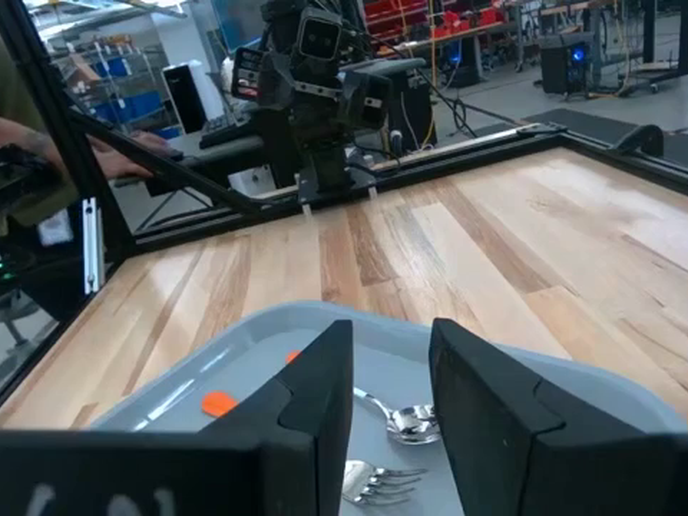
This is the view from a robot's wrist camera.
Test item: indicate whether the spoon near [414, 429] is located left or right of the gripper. right
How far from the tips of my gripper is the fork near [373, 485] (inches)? 7.7 in
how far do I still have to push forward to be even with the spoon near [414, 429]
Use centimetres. 13.6 cm
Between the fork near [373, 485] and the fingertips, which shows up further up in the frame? the fingertips
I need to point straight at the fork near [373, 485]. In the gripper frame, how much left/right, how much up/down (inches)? right 0.2 in, down 6.3 in
